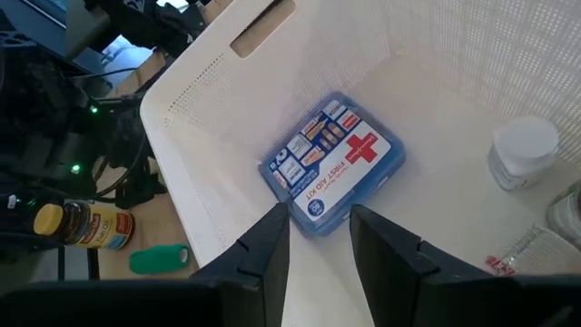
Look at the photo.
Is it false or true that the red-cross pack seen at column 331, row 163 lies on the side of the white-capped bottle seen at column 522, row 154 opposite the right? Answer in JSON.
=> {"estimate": "true"}
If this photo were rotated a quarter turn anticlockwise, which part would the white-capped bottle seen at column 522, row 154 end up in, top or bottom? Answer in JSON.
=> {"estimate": "top"}
